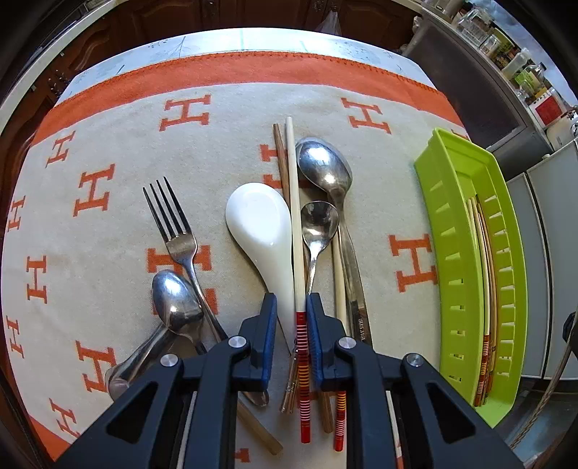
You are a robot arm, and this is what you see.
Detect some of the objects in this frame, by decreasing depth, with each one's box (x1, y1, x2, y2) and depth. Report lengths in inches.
1. brown wooden chopstick: [273, 123, 290, 209], 6.1 in
2. silver metal spoon: [296, 137, 372, 345], 6.0 in
3. silver metal spoon: [301, 201, 339, 433], 5.6 in
4. metal fork: [143, 177, 269, 407], 5.3 in
5. white spoon: [225, 183, 295, 350], 5.2 in
6. brown wooden chopstick: [318, 391, 334, 433], 4.8 in
7. silver metal spoon: [152, 270, 269, 407], 4.7 in

